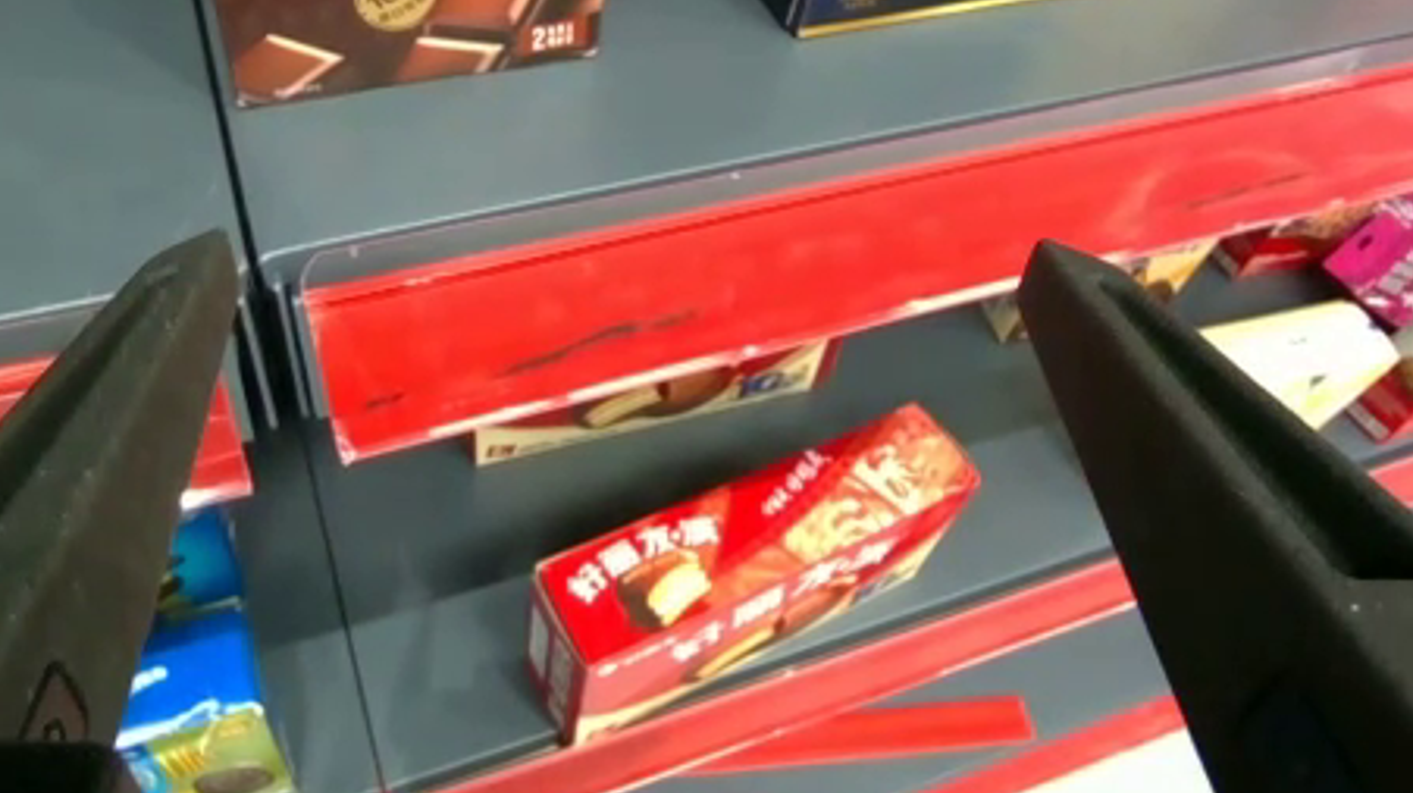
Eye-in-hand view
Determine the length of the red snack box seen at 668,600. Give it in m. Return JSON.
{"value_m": 0.241}
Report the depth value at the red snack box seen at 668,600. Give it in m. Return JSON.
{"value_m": 0.463}
